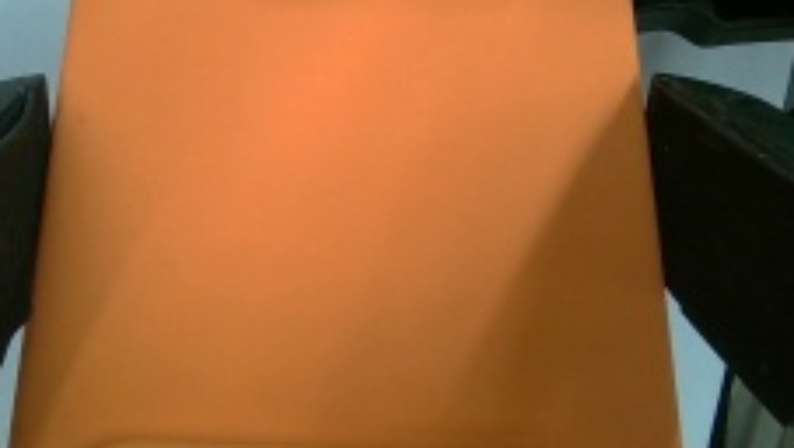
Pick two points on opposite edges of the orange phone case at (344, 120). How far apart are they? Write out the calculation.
True span ≈ 6.7 cm
Opposite edges: (57, 120), (641, 120)
Span in the image = 641 - 57 = 584 px
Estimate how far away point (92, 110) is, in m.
0.087
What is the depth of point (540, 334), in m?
0.080
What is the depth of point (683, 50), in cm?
23.4
